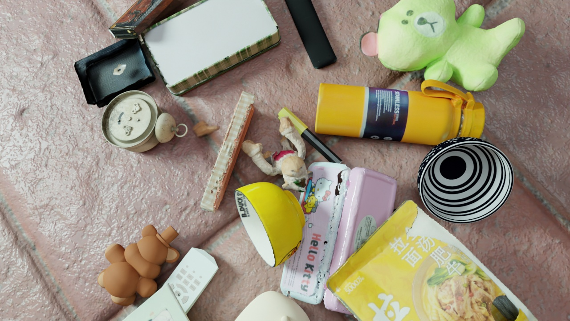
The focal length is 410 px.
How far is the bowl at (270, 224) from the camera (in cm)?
56.6
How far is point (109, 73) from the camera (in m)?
0.662
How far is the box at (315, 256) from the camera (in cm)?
57.1
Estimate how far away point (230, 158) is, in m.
0.591
